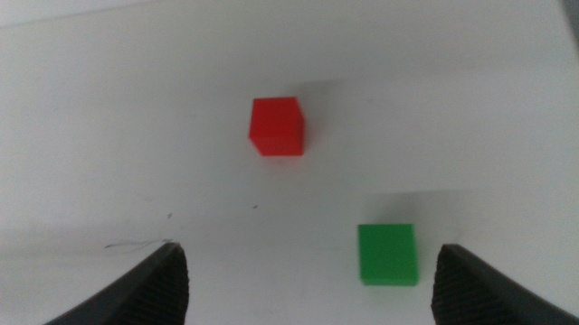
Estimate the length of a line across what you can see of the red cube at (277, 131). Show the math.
Real size ≈ 6.7 cm
Edge pixels: (277, 97), (277, 156)
Size in pixels = 156 − 97 = 59 px
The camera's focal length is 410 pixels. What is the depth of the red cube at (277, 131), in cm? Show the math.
Distance from the camera = focal length × real size ÷ size in pixels = 410 × 6.7 ÷ 59 = 46.6 cm
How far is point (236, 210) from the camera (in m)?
0.460
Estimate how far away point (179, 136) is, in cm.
52.4
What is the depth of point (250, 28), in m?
0.569
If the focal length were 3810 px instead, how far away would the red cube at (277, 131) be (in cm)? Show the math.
Distance from the camera = focal length × real size ÷ size in pixels = 3810 × 6.7 ÷ 59 = 432.7 cm
